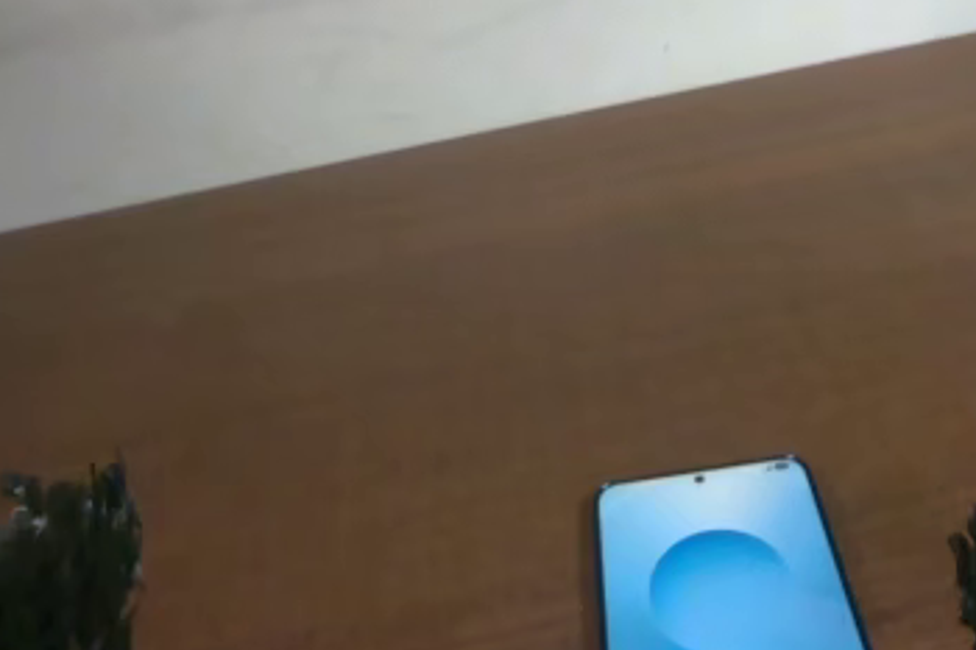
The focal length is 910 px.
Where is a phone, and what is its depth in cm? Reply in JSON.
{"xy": [737, 645], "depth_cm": 26.7}
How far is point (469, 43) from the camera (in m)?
0.60
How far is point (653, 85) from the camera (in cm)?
63.0
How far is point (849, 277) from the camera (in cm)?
41.7
